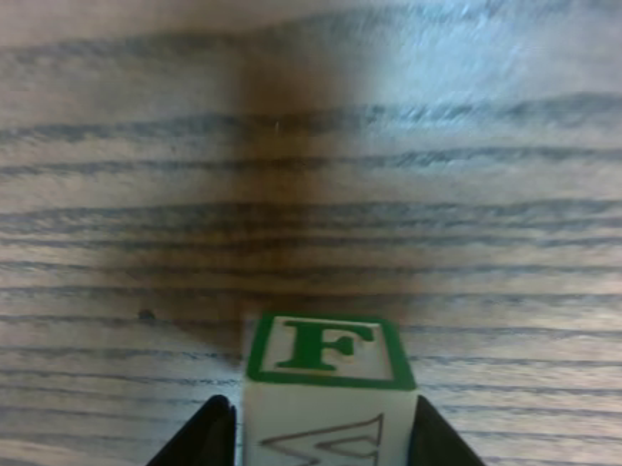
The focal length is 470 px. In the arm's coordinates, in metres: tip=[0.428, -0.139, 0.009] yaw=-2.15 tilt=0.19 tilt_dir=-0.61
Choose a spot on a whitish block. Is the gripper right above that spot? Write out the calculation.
Whitish block: pixel (328, 379)
Going straight down, the gripper lands at: (305, 421)
Error right in the picture: about 0.004 m
Error up in the picture: about 0.018 m
Picture right, in the arm's axes = (cos(yaw), sin(yaw)) = (cos(-2.15), sin(-2.15)) = (-0.547, -0.837)
Picture up, in the arm's axes = (-sin(yaw), cos(yaw)) = (0.837, -0.547)
Move = error right * picture right + error up * picture up = 0.004 * (-0.547, -0.837) + 0.018 * (0.837, -0.547) = (0.013, -0.013) m
Goal = tip + move = (0.428, -0.139) + (0.013, -0.013) = (0.441, -0.152) m
Length of the move = sqrt(0.013^2 + (-0.013)^2) = 0.018 m
Lined up (within 0.02 m)? 0.018 < 0.02, so yes
